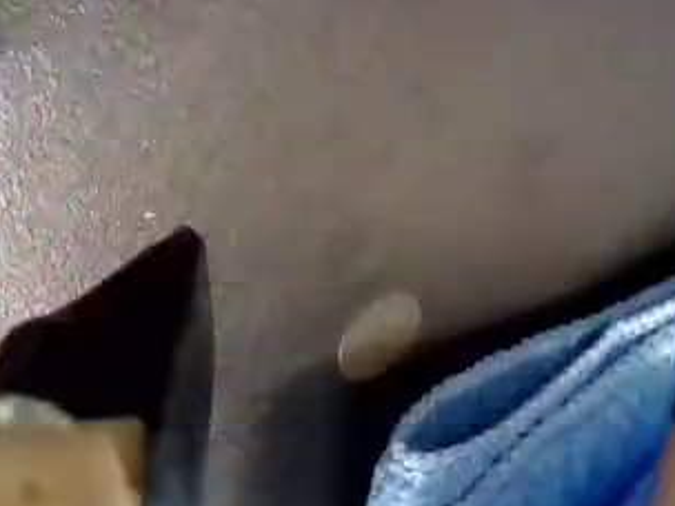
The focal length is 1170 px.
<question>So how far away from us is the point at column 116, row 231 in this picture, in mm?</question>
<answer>Roughly 140 mm from the viewpoint.</answer>
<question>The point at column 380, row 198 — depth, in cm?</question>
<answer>It's roughly 16.2 cm from the lens.</answer>
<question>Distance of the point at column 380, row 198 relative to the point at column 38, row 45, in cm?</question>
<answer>Around 5.5 cm, point to point.</answer>
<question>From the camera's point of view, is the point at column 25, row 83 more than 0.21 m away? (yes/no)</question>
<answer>no</answer>
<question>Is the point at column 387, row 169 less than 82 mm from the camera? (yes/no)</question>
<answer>no</answer>
